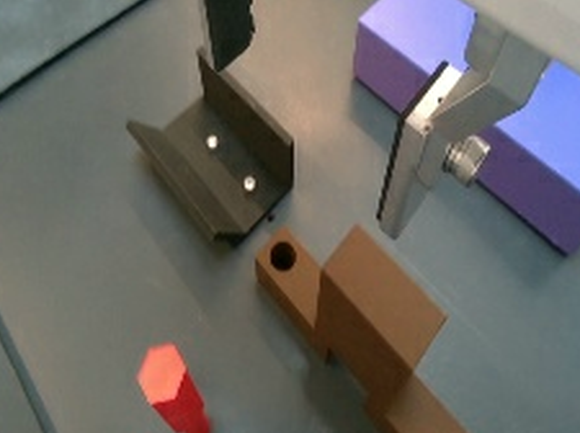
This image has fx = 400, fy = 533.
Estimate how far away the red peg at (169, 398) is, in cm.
20.0
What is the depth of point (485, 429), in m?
0.274
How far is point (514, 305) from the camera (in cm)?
31.2
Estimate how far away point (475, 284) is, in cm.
32.0
